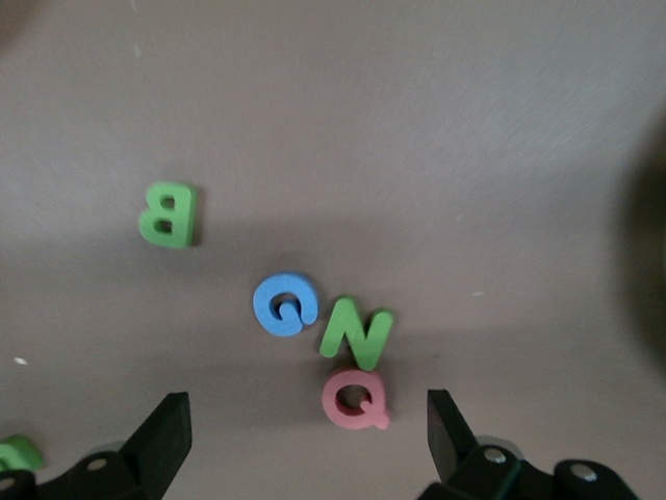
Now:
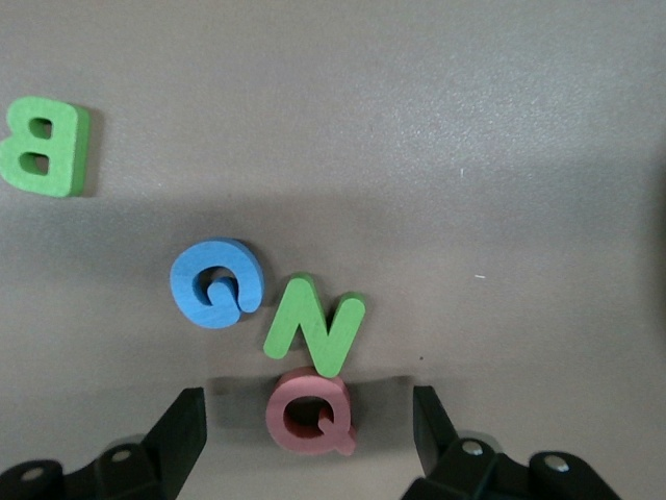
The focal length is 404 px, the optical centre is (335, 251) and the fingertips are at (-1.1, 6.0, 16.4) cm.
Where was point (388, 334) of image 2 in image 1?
[411, 337]
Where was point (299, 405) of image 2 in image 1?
[346, 390]
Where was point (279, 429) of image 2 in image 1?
[332, 410]
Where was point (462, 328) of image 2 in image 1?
[467, 332]
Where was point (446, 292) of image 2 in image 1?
[454, 305]
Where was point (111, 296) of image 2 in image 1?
[211, 314]
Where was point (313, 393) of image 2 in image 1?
[356, 382]
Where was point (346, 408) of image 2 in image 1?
[380, 393]
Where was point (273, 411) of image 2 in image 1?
[327, 397]
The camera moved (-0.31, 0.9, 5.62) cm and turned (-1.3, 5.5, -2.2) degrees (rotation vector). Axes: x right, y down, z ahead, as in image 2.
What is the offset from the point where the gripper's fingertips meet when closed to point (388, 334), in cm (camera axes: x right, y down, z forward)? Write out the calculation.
Match in image 1: (411, 337)
Lens distortion: small
Corrected for the turn = (411, 337) rotated by (1.3, -5.5, 2.2) degrees = (368, 328)
Parallax in x = 368 − 388 = -20 px
Pixels from centre = 368 − 335 = 33 px
Depth = (focal length × move right − pixels from centre × move ahead) ÷ parallax = (404 × (-0.31) − 33 × 5.62) ÷ (-20) = (-125.24 − 185.46) ÷ (-20) = -310.7 ÷ (-20) = 15.5 cm
Right of the camera = (x − centre x) × depth ÷ focal length = (388 − 335) × 15.5 ÷ 404 = 2.0 cm
Down from the camera = (y − centre y) × depth ÷ focal length = (334 − 251) × 15.5 ÷ 404 = 3.2 cm
From the fingertips = (right, down, depth) − fingertips = (2.0, 3.2, 15.5) − (-1.1, 6.0, 16.4) = (3.1, -2.8, -0.9) cm
Would the fingertips close on that exact spot? no
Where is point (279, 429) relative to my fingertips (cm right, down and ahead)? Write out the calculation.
Match in image 1: (332, 410)
Lens distortion: small
Corrected for the turn = (332, 410) rotated by (1.3, -5.5, 2.2) degrees = (287, 399)
Parallax in y = 399 − 429 = -30 px
Pixels from centre = 399 − 251 = 148 px
Depth = (focal length × move down − pixels from centre × move ahead) ÷ parallax = (404 × 0.9 − 148 × 5.62) ÷ (-30) = (363.6 − 831.76) ÷ (-30) = -468.16 ÷ (-30) = 15.6 cm
Right of the camera = (x − centre x) × depth ÷ focal length = (279 − 335) × 15.6 ÷ 404 = -2.2 cm
Down from the camera = (y − centre y) × depth ÷ focal length = (429 − 251) × 15.6 ÷ 404 = 6.9 cm
From the fingertips = (right, down, depth) − fingertips = (-2.2, 6.9, 15.6) − (-1.1, 6.0, 16.4) = (-1.1, 0.9, -0.8) cm
Would the fingertips close on that exact spot? yes
